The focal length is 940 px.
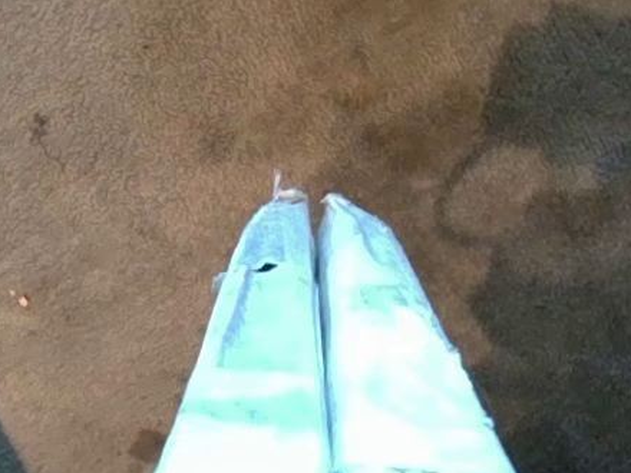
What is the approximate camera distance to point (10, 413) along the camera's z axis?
509 mm

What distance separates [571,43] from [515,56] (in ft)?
0.093

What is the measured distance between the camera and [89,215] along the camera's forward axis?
1.610 feet

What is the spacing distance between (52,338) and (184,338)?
2.88 inches

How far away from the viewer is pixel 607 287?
51.8 centimetres

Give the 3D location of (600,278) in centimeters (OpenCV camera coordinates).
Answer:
(15.1, 2.4, 51.7)

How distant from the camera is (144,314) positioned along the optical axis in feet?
1.652

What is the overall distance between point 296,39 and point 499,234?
14.9cm

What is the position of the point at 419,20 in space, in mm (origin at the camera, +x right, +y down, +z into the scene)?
(51, -108, 484)

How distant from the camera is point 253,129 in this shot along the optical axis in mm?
489

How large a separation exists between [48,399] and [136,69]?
18.9cm

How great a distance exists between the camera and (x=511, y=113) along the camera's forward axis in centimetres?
49.6

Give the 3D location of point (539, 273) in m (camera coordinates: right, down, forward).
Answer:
(0.119, 0.021, 0.514)

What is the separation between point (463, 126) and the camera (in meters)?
0.496

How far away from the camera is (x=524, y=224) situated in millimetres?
508

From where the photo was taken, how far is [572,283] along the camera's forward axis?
51.6 centimetres
